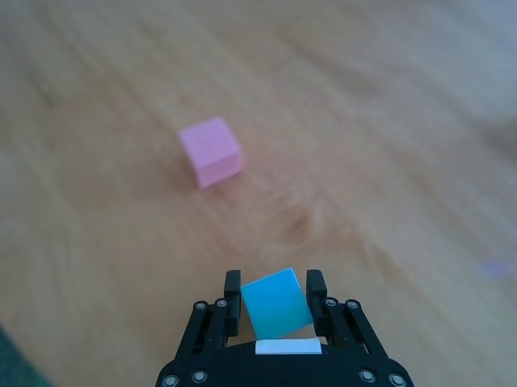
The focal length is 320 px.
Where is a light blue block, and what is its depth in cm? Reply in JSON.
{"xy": [273, 298], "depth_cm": 16.6}
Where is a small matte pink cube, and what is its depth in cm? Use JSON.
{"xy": [208, 141], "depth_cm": 20.3}
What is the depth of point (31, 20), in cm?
27.9
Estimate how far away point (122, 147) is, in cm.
23.3
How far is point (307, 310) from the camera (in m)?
0.16
